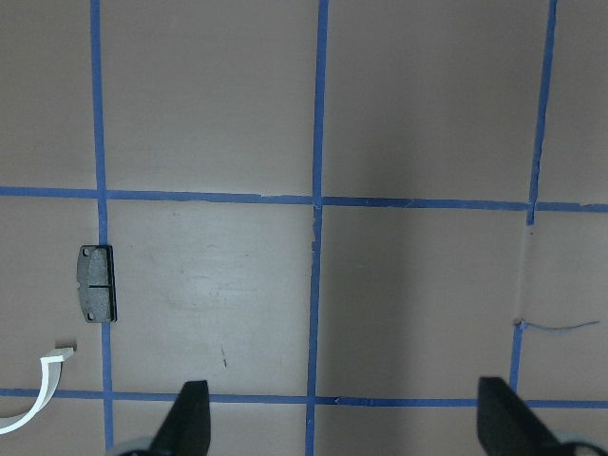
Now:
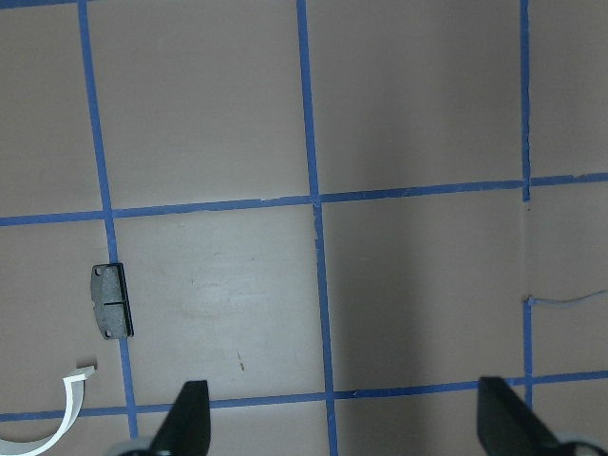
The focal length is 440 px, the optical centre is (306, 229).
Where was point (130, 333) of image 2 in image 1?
[113, 319]
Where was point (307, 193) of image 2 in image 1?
[309, 193]
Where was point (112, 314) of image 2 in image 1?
[96, 298]
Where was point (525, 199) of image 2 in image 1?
[529, 222]
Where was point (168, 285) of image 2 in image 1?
[157, 273]
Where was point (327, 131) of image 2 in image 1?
[336, 132]
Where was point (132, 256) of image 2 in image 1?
[122, 240]
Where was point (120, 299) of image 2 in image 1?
[106, 283]
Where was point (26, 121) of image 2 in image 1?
[24, 88]
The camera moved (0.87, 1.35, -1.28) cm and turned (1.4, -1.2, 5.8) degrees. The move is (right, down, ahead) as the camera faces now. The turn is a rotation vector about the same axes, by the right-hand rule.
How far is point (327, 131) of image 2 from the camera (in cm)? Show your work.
Same point in image 1: (336, 132)
Lens distortion: small
Without the rotation = (336, 132) rotated by (-1.4, 1.2, -5.8) degrees = (336, 140)
Disparity in x = 336 - 327 = 9 px, too small to triangulate
Depth by eye ~ 49.5 cm
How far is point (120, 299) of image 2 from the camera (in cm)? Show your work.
Same point in image 1: (106, 283)
Lens distortion: small
Without the rotation = (106, 283) rotated by (-1.4, 1.2, -5.8) degrees = (123, 313)
Disparity in y = 313 - 299 = 14 px
Pixels from centre = 313 - 229 = 84 px
Depth = (focal length * move down - pixels from centre * move ahead) / disparity = (440 * 1.35 - 84 * (-1.28)) / 14 = (594 - (-107.52)) / 14 = 701.52 / 14 = 50.1 cm
